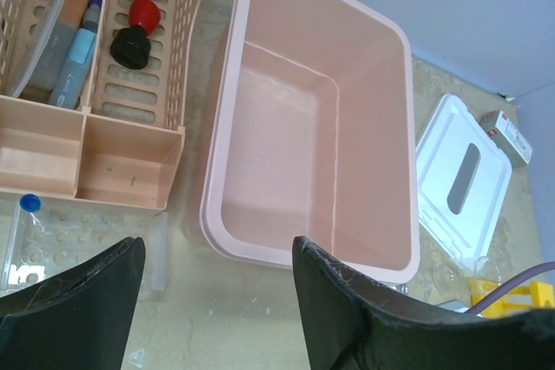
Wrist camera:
When the blue cap @ (28, 202) is moved to the pink bin @ (305, 173), does it go right or left in the photo? Format: JSON
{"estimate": "right"}
To be at the pink bin @ (305, 173), must the blue cap @ (28, 202) go farther from the camera or closer to it? Format: JSON
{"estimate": "farther"}
